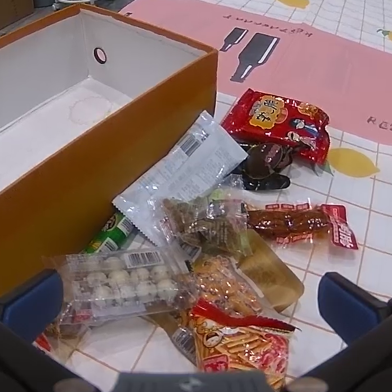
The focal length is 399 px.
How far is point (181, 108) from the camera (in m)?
0.36
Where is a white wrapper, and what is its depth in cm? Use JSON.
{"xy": [193, 168], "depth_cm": 36.8}
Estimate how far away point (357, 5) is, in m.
0.79
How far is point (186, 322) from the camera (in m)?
0.28
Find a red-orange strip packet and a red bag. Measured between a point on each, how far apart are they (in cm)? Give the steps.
Red-orange strip packet: pixel (241, 342), depth ≈ 24.0 cm
Red bag: pixel (278, 123), depth ≈ 43.2 cm
Difference in the image plane ≈ 18.0 cm
Depth difference = 43.2 - 24.0 = 19.2 cm
Straight-line distance = √(difference in the image plane² + depth difference²) = √(18.0² + 19.2²) = 26.3 cm
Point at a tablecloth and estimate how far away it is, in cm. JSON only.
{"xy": [331, 35], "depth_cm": 65.8}
